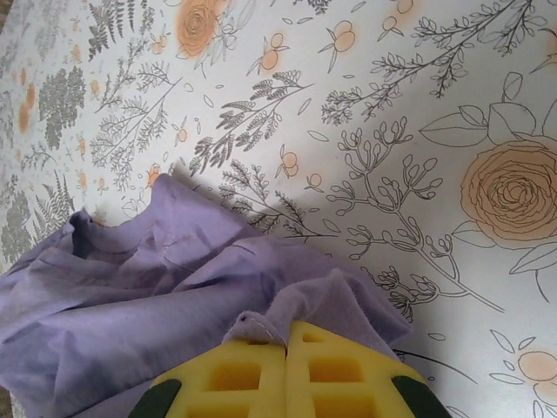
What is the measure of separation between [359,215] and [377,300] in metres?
0.041

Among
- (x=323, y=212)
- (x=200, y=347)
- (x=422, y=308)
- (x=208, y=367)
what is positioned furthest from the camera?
(x=200, y=347)

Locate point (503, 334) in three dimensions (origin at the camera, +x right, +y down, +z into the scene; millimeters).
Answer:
(87, 49, 132)

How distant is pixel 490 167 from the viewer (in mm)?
132

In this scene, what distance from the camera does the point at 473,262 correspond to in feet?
0.450

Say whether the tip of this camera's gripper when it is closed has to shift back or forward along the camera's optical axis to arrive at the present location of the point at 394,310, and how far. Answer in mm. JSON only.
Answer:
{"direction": "forward", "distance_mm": 60}

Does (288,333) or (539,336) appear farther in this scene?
(539,336)

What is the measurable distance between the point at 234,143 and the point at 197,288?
9.4 centimetres

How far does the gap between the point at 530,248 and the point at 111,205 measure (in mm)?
317

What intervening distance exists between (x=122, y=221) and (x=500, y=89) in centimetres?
29.4

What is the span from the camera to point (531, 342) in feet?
0.415

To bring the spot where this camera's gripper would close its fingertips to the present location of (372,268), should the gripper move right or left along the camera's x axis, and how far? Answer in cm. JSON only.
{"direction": "right", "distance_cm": 4.3}

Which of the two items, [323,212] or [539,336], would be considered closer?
[539,336]

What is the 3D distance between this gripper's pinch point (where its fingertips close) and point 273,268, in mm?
80

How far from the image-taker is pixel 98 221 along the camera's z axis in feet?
1.095

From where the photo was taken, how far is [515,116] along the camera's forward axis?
0.414 feet

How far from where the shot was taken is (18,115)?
0.466 metres

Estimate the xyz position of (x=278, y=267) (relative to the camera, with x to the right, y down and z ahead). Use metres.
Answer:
(-0.002, 0.030, 0.171)

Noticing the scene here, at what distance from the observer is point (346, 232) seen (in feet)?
0.562

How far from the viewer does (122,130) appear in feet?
0.981

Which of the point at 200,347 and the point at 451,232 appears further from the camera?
the point at 200,347

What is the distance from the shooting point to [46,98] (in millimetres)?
402

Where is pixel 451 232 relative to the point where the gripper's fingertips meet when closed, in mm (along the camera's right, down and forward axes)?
(70, -26, 48)

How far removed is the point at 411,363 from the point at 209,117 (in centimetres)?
18.6

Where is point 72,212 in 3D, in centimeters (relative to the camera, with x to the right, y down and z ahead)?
(-23.0, 0.5, 37.3)

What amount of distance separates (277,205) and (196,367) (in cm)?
13.5

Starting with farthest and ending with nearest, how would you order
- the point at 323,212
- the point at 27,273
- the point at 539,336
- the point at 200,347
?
the point at 27,273 → the point at 200,347 → the point at 323,212 → the point at 539,336
